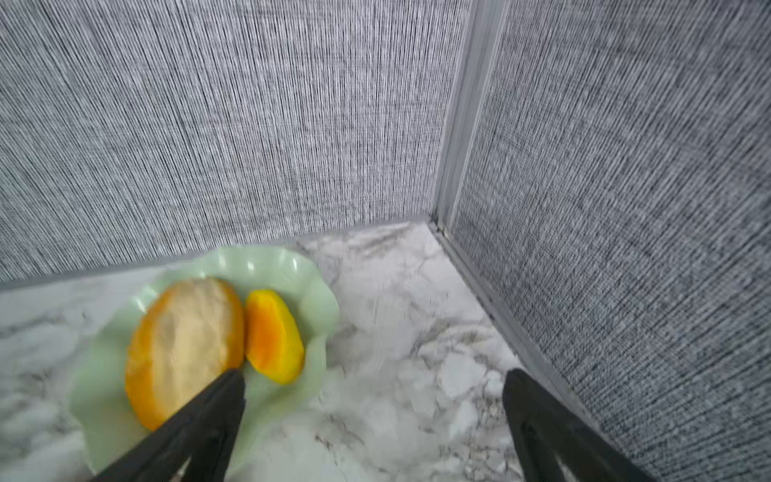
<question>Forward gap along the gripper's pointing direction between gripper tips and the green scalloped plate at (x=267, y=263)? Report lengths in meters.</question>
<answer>0.224</answer>
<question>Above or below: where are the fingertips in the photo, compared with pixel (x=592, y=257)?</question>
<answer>below</answer>
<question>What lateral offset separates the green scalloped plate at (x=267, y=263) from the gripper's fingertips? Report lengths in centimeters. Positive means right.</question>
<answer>-13.9</answer>
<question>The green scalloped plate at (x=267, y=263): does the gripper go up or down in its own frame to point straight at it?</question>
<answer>down</answer>
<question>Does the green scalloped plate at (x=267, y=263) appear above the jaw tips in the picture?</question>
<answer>yes</answer>
